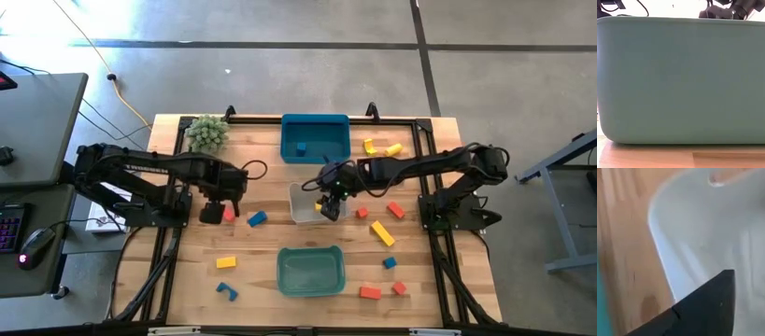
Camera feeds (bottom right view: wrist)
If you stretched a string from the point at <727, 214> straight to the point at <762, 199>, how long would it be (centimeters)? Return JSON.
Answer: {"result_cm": 3.1}
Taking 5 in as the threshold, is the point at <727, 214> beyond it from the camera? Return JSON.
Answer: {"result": true}
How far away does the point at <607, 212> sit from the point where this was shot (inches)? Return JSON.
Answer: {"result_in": 12.0}
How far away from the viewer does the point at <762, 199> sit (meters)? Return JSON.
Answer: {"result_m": 0.234}
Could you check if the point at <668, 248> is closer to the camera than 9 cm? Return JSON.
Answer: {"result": false}
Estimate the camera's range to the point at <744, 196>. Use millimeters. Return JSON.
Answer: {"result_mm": 227}
